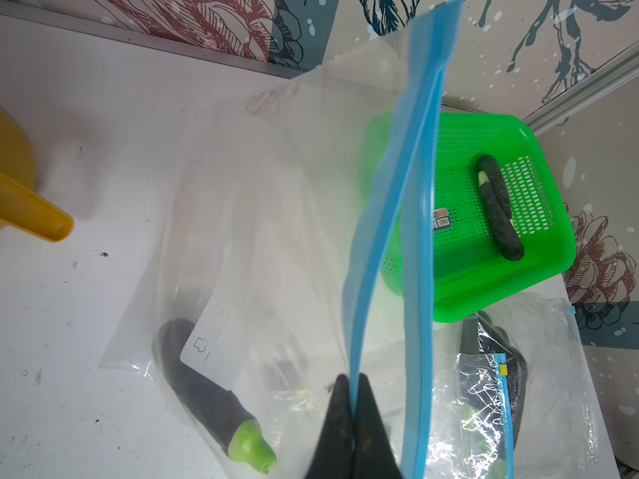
The green basket seen at [467, 296] has a width of 8.0in.
The photo places the green basket seen at [467, 296] at a depth of 14.2in.
